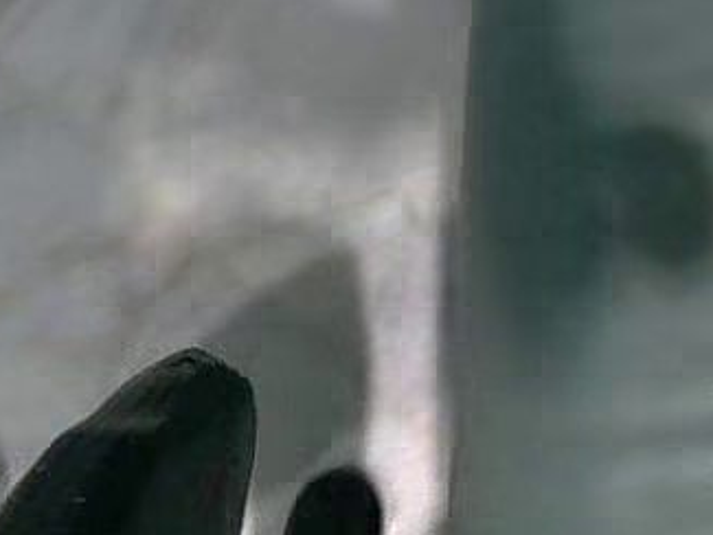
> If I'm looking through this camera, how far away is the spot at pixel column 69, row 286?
68.3 centimetres
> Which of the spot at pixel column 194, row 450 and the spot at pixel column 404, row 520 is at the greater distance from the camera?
The spot at pixel column 404, row 520
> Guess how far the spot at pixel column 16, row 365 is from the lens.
67.8 centimetres
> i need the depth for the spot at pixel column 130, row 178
69.1 centimetres
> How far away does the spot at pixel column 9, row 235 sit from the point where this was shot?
69.3 centimetres
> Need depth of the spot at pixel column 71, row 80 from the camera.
70.7 centimetres
